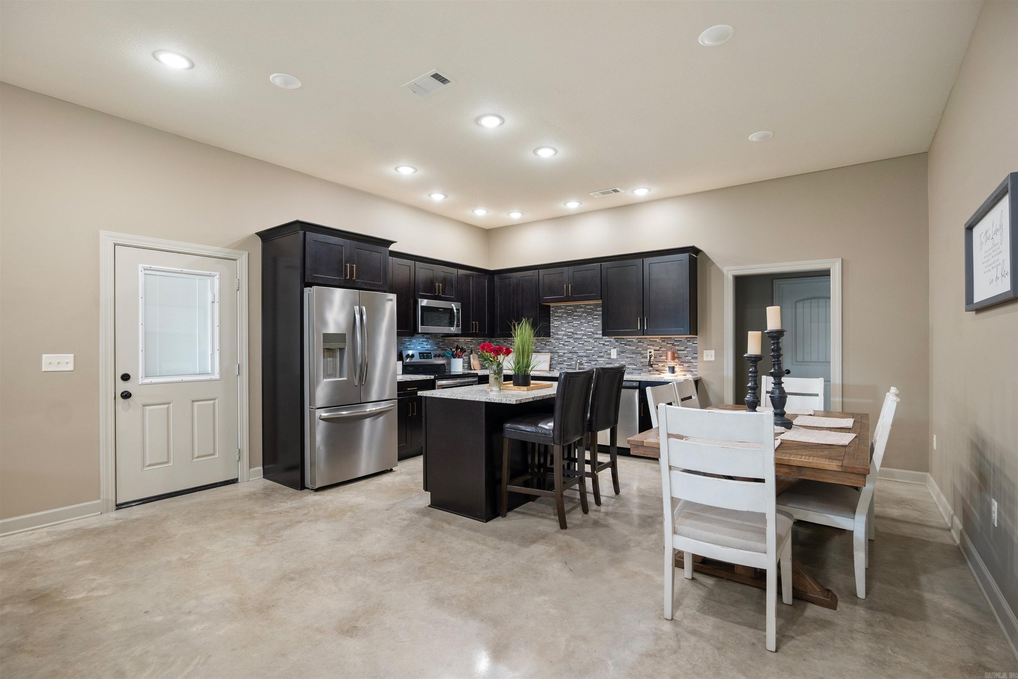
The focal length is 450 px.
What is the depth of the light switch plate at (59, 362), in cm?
328.3
